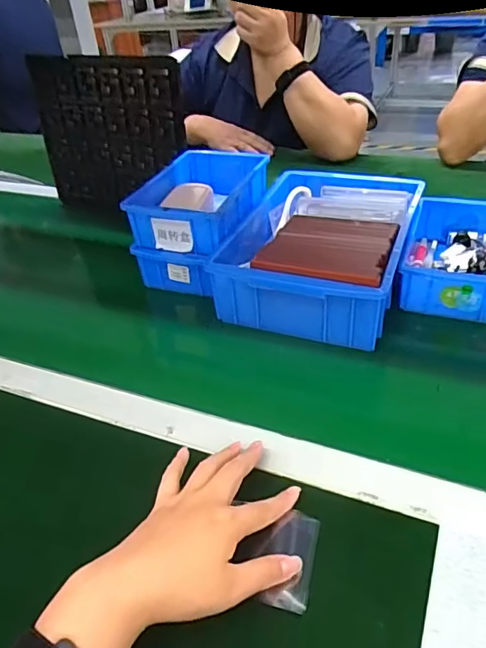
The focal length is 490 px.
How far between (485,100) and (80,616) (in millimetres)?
928

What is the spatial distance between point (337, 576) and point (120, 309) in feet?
2.766

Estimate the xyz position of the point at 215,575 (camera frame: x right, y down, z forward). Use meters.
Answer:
(-0.018, 0.161, 0.316)

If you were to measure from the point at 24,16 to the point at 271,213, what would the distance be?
1301mm

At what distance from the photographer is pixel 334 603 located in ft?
1.104

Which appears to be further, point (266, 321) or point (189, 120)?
point (189, 120)

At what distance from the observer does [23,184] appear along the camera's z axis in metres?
1.161

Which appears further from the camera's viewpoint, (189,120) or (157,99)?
(189,120)

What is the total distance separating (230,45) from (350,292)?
0.812 meters

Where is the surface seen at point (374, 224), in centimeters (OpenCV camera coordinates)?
(16.1, -12.1, 60.1)

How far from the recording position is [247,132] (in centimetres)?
107.6

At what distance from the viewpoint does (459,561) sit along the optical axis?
0.351 meters

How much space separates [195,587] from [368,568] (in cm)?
12.9

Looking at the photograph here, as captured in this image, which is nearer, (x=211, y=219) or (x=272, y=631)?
(x=272, y=631)

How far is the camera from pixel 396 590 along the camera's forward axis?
340mm

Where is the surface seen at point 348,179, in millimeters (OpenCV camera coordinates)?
(157, -215, 730)

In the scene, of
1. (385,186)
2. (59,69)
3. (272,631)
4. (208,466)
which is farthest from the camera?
(59,69)

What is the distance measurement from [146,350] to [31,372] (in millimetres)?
617

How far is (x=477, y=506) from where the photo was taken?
1.256ft

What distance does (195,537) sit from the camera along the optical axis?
0.326 m

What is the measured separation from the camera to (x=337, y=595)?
1.116ft

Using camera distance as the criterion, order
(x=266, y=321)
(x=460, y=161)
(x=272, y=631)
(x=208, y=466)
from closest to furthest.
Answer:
(x=272, y=631)
(x=208, y=466)
(x=266, y=321)
(x=460, y=161)

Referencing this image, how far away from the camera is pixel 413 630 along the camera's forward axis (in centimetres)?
32.0
